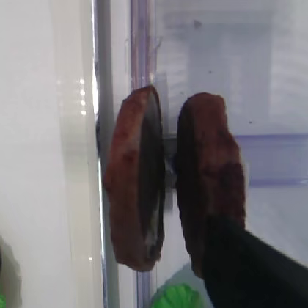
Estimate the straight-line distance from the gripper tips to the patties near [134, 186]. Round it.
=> 1 inch away.
